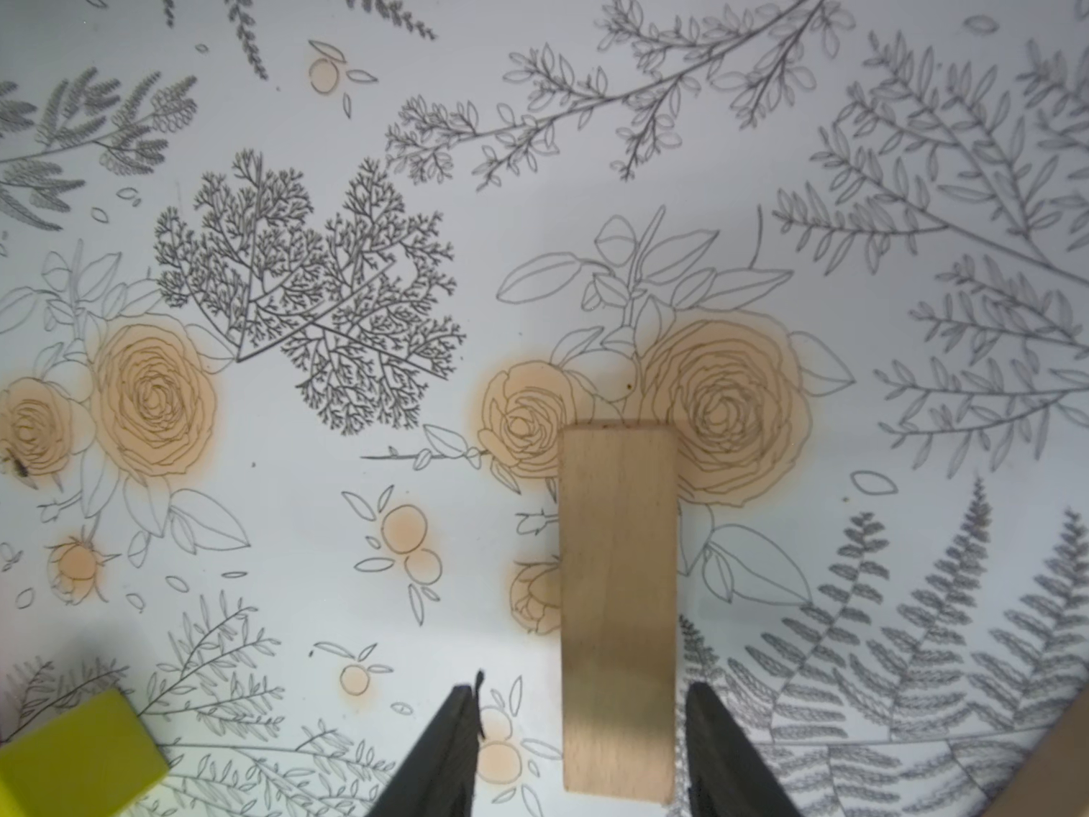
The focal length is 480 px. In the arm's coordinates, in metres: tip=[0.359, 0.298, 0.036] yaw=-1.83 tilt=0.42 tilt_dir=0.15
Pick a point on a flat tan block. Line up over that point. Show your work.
Flat tan block: pixel (616, 598)
Spot straight below the gripper: (585, 680)
Gap right in the image ≈ 0.007 m
Gap up in the image ≈ 0.017 m
Image right, in the arm's axes = (cos(yaw), sin(yaw)) = (cos(-1.83), sin(-1.83)) = (-0.256, -0.967)
Image up, in the arm's axes = (-sin(yaw), cos(yaw)) = (0.967, -0.256)
Move = gap right × image right + gap up × image up = 0.007 × (-0.256, -0.967) + 0.017 × (0.967, -0.256) = (0.015, -0.011) m
Target = tip + move = (0.359, 0.298) + (0.015, -0.011) = (0.374, 0.287) m
Distance to move = √(0.015² + (-0.011)²) = 0.019 m
Lined up before the move (within 0.02 m)? 0.019 < 0.02, so yes
